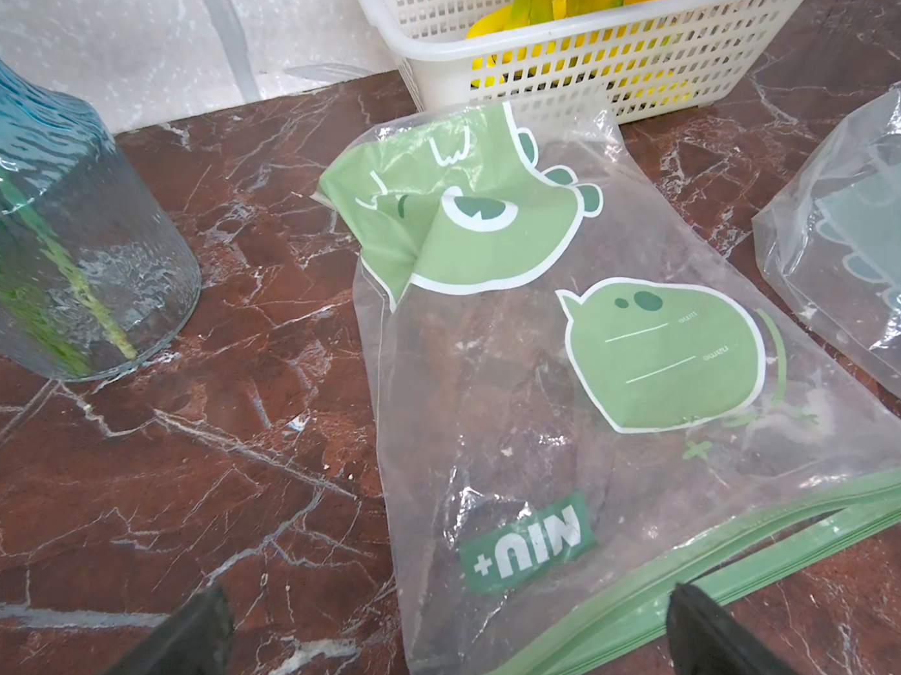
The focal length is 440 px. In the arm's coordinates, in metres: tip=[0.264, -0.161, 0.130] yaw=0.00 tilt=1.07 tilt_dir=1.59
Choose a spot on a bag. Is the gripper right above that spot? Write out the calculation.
Bag: at (581, 508)
Going straight down, the gripper lands at: (458, 643)
Offset right in the picture: about 0.062 m
Offset up in the picture: about 0.053 m
Picture right, in the arm's axes = (cos(yaw), sin(yaw)) = (cos(0.00), sin(0.00)) = (1.000, 0.000)
Picture up, in the arm's axes = (-sin(yaw), cos(yaw)) = (0.000, 1.000)
Move = offset right * picture right + offset up * picture up = 0.062 * (1.000, 0.000) + 0.053 * (0.000, 1.000) = (0.062, 0.053) m
New position = tip + move = (0.264, -0.161) + (0.062, 0.053) = (0.326, -0.108) m
Length of the move = sqrt(0.062^2 + 0.053^2) = 0.082 m
Lined up (within 0.02 m)? 0.082 >= 0.02, so no
